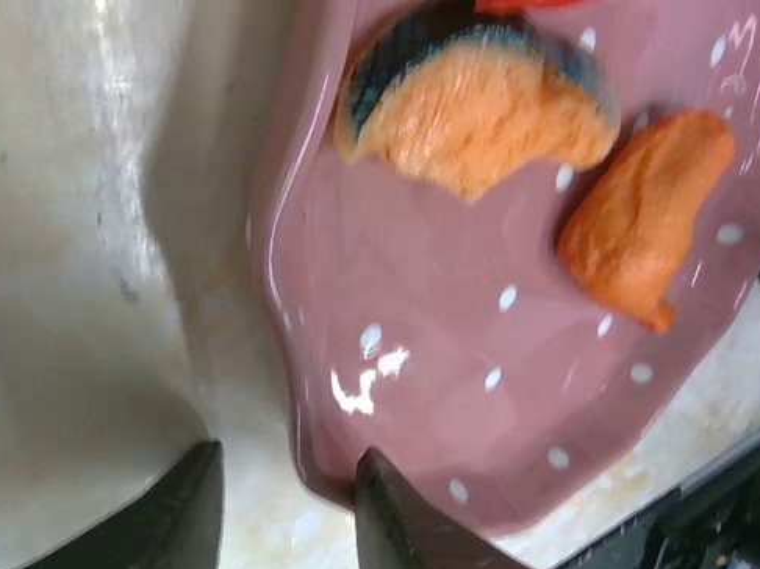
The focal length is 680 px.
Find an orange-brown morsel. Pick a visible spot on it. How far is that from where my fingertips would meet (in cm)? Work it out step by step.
Where the fingertips would meet: pixel (281, 463), depth ≈ 14.9 cm
Orange-brown morsel: pixel (627, 238), depth ≈ 16.1 cm
Forward = object depth − fingertip depth = 16.1 − 14.9 = 1.2 cm
Right of the fingertips ≈ 8.3 cm
Down from the fingertips ≈ -5.2 cm
Distance = √(forward² + right² + down²) = √(1.2² + 8.3² + (-5.2)²) = 9.9 cm
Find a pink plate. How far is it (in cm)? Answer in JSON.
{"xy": [466, 368], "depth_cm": 17.8}
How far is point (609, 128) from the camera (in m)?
0.151
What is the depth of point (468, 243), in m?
0.157
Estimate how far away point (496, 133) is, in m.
0.131
